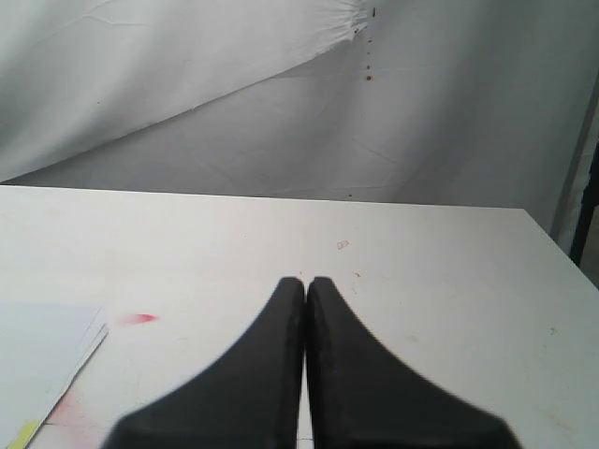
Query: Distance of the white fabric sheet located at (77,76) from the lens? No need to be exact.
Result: roughly 0.87 metres
